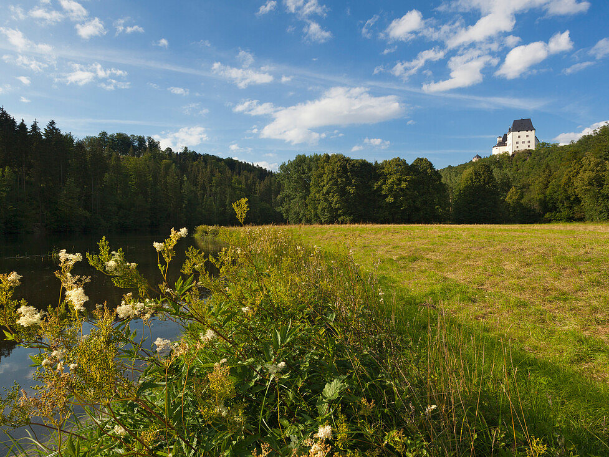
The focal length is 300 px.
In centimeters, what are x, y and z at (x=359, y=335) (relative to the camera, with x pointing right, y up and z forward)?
(54, -106, 297)

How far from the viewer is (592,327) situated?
4555 mm

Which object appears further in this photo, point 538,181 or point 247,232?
point 538,181

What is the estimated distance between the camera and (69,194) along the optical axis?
39321 millimetres

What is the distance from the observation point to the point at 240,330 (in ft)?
8.65

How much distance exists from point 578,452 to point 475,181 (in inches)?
2054

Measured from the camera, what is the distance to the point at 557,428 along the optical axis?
254 centimetres

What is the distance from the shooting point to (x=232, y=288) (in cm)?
288

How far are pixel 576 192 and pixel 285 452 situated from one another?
192 feet

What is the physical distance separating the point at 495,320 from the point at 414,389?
3.85 m

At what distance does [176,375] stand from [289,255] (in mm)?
2151

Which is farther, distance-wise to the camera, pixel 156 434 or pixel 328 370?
pixel 328 370

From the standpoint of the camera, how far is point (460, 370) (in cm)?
221

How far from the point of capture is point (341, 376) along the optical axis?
2.15 m

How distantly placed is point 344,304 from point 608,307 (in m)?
5.02

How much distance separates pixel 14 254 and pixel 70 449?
21631 mm

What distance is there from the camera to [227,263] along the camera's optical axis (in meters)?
2.78

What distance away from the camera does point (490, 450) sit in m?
2.13

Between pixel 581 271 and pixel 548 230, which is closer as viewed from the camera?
pixel 581 271

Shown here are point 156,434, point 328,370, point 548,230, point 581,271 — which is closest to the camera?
point 156,434

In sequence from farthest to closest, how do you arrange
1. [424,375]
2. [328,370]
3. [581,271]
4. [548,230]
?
[548,230] > [581,271] > [424,375] > [328,370]

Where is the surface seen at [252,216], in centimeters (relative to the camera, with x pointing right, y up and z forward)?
(-1232, 275, 7133)

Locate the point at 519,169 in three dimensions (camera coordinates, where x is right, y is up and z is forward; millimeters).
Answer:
(56376, 15482, 78616)
